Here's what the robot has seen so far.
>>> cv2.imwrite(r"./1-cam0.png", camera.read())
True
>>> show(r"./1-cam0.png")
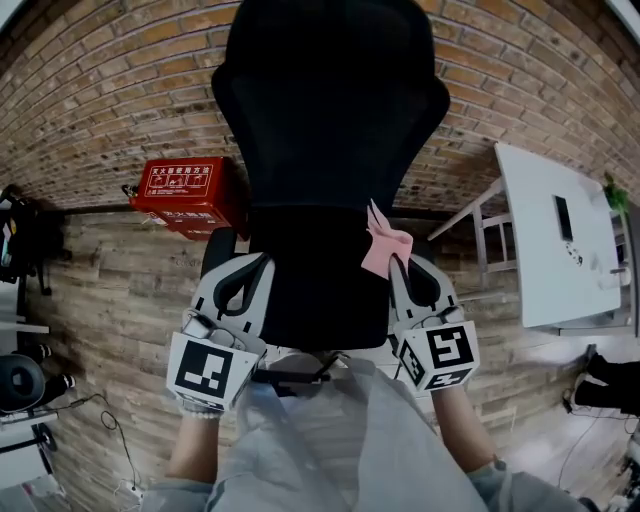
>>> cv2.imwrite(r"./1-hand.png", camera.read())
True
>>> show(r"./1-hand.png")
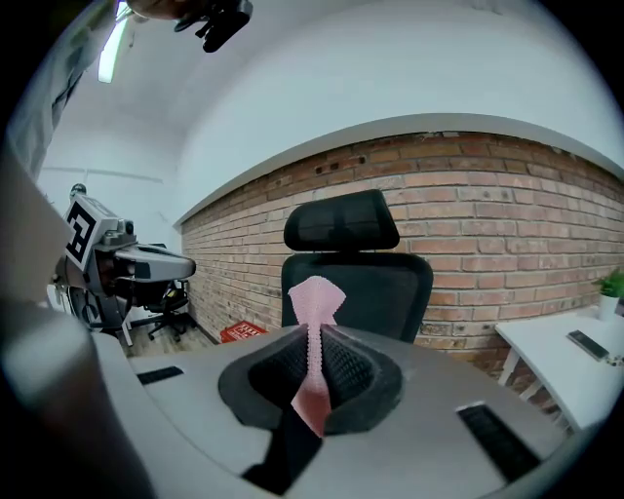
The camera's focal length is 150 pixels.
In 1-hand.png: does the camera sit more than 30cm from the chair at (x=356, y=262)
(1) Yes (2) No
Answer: 1
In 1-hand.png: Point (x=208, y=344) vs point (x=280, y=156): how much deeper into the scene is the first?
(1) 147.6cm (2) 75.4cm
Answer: 2
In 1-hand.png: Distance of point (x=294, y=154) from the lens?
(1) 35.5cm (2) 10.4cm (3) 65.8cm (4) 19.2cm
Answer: 3
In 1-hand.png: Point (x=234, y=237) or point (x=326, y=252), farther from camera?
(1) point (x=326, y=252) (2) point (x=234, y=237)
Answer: 2
